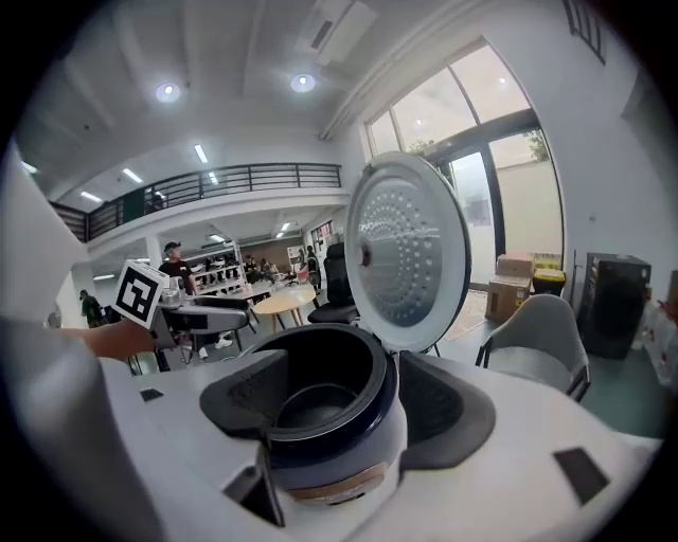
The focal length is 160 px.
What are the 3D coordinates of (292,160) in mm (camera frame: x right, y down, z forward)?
(-1497, -3509, 4224)

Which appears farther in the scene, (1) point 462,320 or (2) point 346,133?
(2) point 346,133

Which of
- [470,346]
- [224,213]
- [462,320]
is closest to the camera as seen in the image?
[470,346]

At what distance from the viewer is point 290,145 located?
4.13m

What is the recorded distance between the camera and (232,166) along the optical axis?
11.443 feet

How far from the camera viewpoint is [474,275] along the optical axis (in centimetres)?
266.6

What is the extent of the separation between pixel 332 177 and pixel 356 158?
1.06 metres

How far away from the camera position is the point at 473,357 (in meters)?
1.29

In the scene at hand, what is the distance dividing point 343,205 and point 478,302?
4.63 metres

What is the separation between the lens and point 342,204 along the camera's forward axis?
5045mm

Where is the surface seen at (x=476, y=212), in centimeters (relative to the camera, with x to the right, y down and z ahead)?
(245.1, -114.1, 232.8)

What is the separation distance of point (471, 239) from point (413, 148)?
2413mm

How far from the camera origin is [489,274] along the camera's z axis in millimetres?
2368

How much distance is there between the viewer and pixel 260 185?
3998 mm

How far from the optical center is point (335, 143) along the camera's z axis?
4778 mm

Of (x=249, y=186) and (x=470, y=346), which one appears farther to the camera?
(x=249, y=186)

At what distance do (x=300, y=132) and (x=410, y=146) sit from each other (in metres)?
3.57
